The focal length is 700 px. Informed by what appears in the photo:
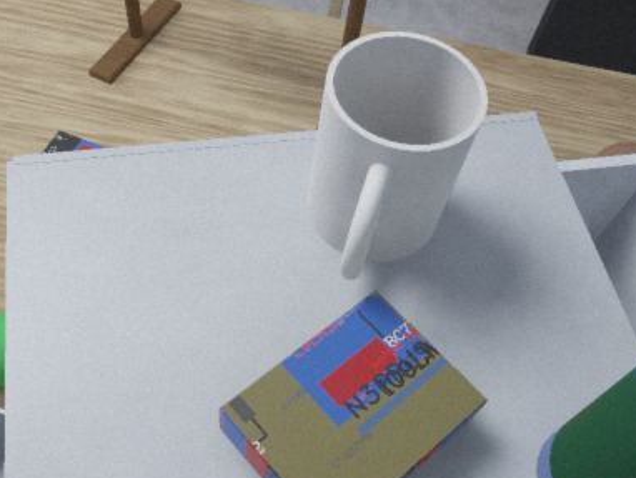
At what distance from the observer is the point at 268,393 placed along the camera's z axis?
0.29 meters

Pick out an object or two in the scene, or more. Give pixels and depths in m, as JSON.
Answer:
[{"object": "mug", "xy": [398, 109], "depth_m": 0.369}, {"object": "box", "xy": [348, 417], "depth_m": 0.287}]

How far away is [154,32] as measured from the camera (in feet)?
2.93

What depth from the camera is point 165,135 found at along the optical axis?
0.82m

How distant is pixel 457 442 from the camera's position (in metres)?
0.31
